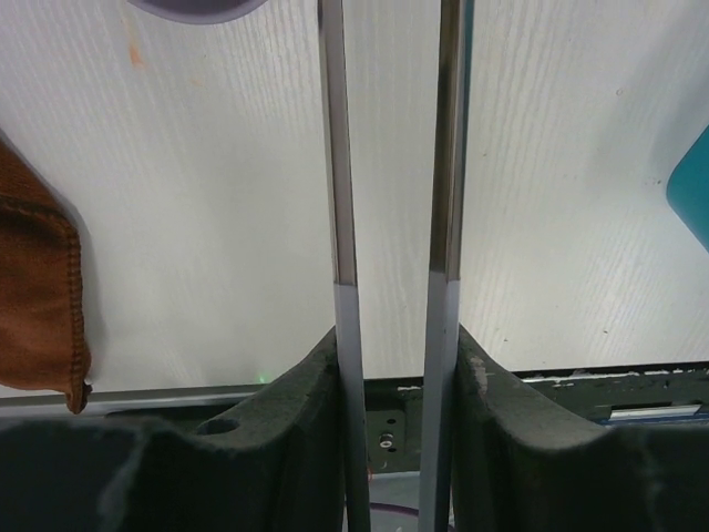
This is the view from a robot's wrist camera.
Where should a robot be, right or left of the reddish-brown cloth seen at (4, 249), to push it away from the side edge of the picture it's nearest?

Left.

Counting pixel columns from the left edge, does the reddish-brown cloth seen at (4, 249) come before the middle column?

Yes.

